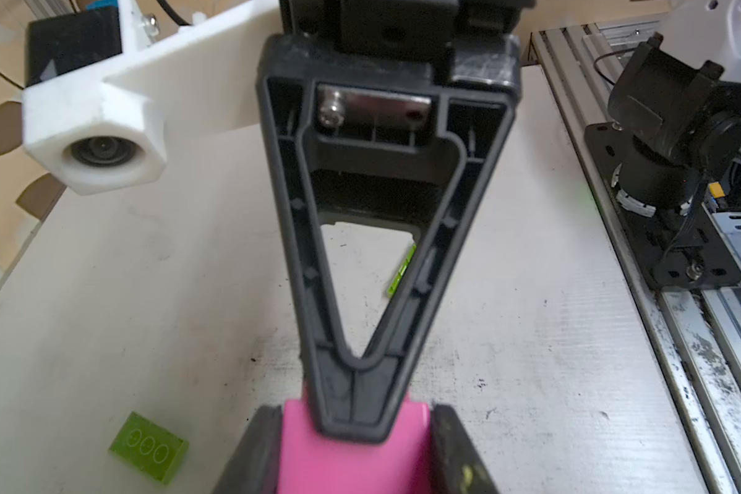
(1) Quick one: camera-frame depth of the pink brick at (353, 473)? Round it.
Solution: 8 centimeters.
